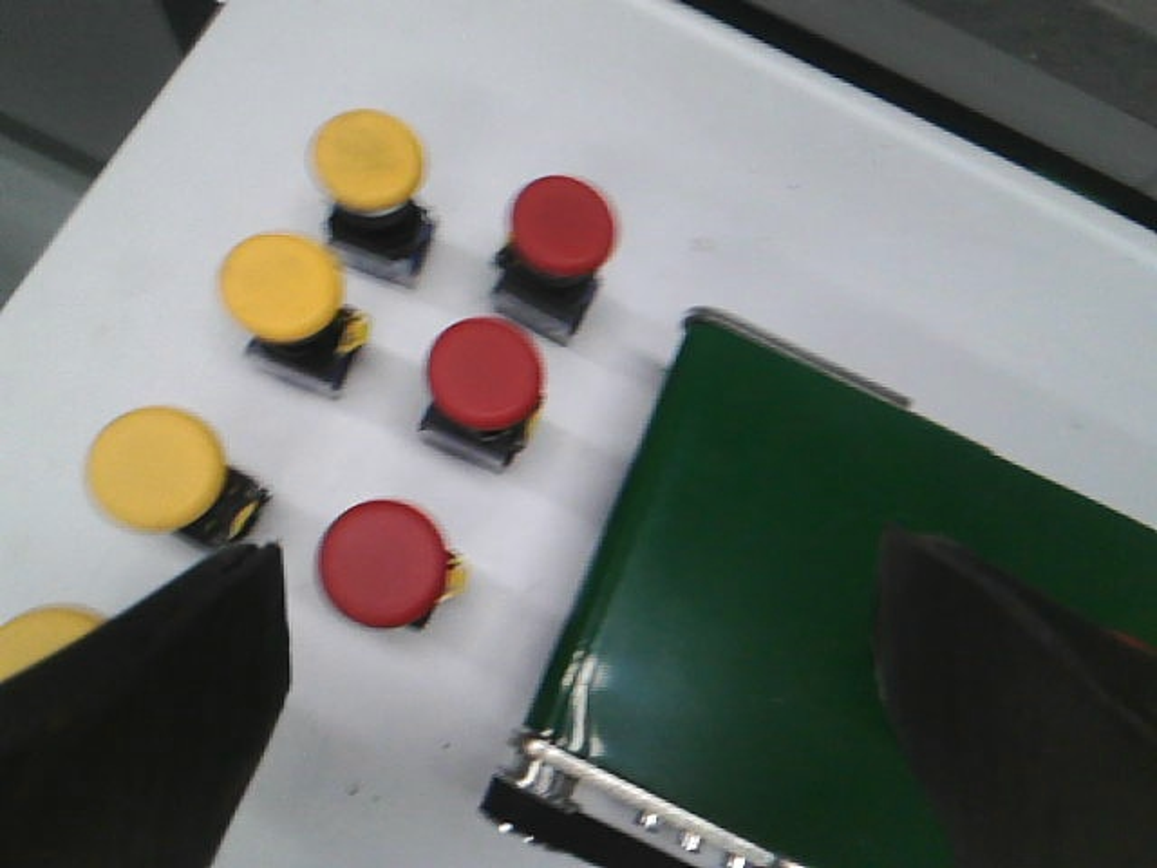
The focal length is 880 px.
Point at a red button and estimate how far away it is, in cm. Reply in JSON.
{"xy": [384, 559], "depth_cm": 26.0}
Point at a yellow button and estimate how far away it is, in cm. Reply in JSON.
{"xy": [158, 469], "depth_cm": 25.8}
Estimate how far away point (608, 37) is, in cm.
41.9
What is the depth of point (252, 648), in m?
0.094
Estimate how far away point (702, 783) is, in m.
0.260
